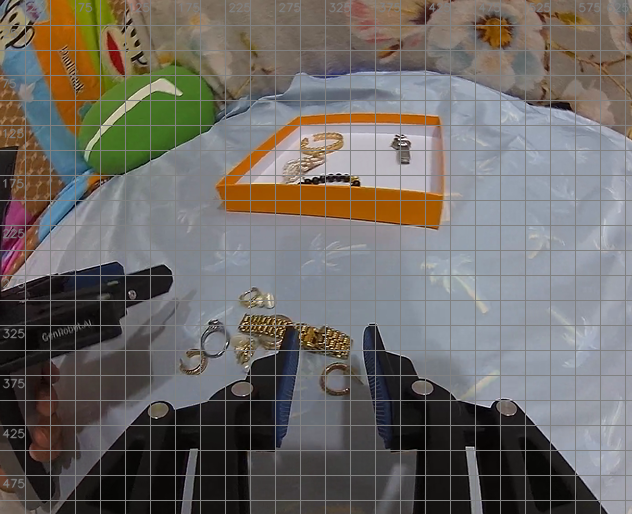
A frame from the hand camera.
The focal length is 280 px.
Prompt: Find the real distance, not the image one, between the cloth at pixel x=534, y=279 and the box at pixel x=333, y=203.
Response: about 16.5 cm

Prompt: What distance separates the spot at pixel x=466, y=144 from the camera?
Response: about 30.0 cm

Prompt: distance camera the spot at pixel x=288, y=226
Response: about 24.0 cm

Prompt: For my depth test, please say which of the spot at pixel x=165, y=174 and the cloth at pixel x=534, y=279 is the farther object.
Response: the spot at pixel x=165, y=174

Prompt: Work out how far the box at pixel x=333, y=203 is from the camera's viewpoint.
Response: about 22.6 cm

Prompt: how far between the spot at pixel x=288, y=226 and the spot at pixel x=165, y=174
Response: about 30.0 cm

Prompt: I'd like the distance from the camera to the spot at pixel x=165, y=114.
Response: about 50.3 cm

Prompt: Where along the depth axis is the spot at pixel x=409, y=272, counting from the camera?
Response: about 18.0 cm

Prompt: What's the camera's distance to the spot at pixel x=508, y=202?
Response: about 21.4 cm

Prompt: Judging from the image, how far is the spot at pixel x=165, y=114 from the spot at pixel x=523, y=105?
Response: about 70.2 cm

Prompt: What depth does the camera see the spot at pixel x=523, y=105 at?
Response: about 32.0 cm

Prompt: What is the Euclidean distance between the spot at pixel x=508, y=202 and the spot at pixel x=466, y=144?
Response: about 12.5 cm

